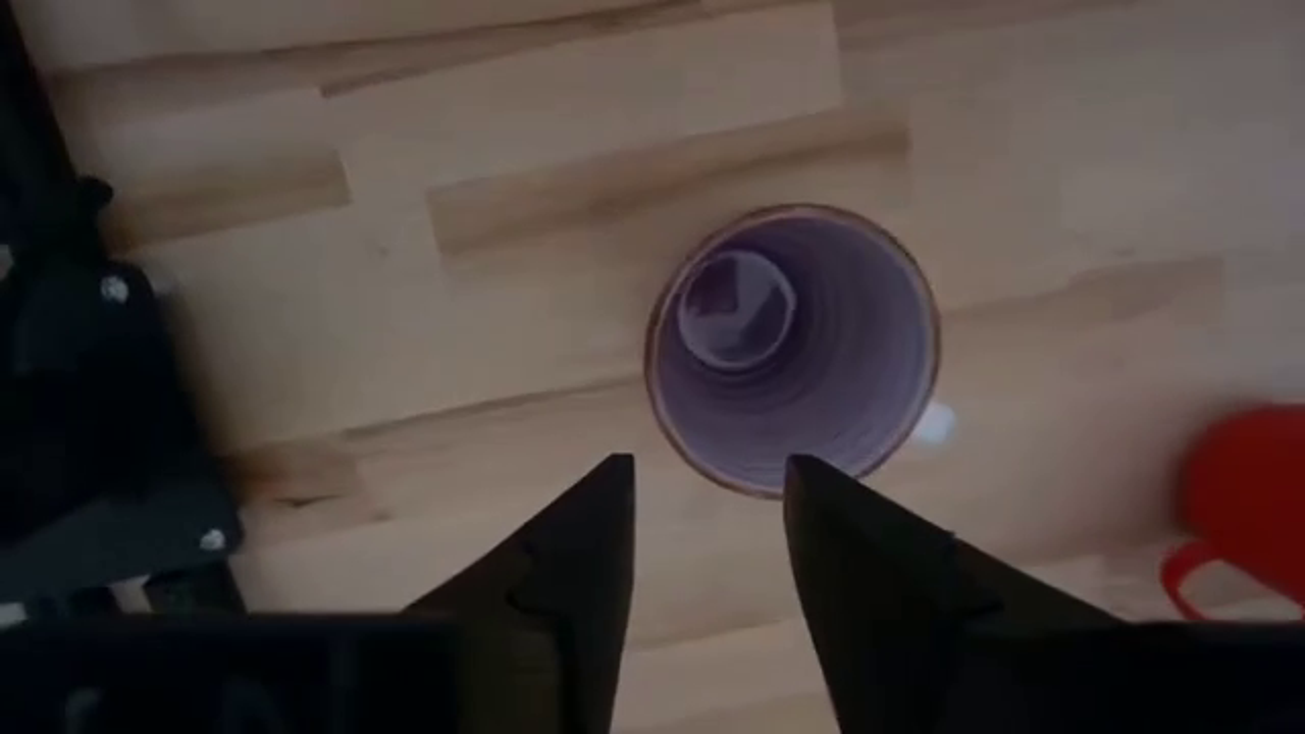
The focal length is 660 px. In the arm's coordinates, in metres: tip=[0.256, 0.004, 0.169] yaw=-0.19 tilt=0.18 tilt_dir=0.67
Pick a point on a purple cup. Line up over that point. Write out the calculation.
Purple cup: pixel (790, 353)
Going straight down, the gripper lands at: (632, 329)
Offset right in the image ≈ 0.064 m
Offset up in the image ≈ -0.008 m
Image right, in the arm's axes = (cos(yaw), sin(yaw)) = (cos(-0.19), sin(-0.19)) = (0.982, -0.189)
Image up, in the arm's axes = (-sin(yaw), cos(yaw)) = (0.189, 0.982)
Move = offset right × image right + offset up × image up = 0.064 × (0.982, -0.189) + (-0.008) × (0.189, 0.982) = (0.061, -0.020) m
New position = tip + move = (0.256, 0.004) + (0.061, -0.020) = (0.317, -0.016) m
Distance to move = √(0.061² + (-0.020)²) = 0.064 m
Already lined up (within 0.02 m)? 0.064 ≥ 0.02, so no
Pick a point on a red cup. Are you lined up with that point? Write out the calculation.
Red cup: pixel (1244, 469)
Going straight down, the gripper lands at: (632, 329)
Offset right in the image ≈ 0.265 m
Offset up in the image ≈ -0.062 m
Image right, in the arm's axes = (cos(yaw), sin(yaw)) = (cos(-0.19), sin(-0.19)) = (0.982, -0.189)
Image up, in the arm's axes = (-sin(yaw), cos(yaw)) = (0.189, 0.982)
Move = offset right × image right + offset up × image up = 0.265 × (0.982, -0.189) + (-0.062) × (0.189, 0.982) = (0.249, -0.111) m
New position = tip + move = (0.256, 0.004) + (0.249, -0.111) = (0.505, -0.107) m
Distance to move = √(0.249² + (-0.111)²) = 0.273 m
Lined up (within 0.02 m)? 0.273 ≥ 0.02, so no
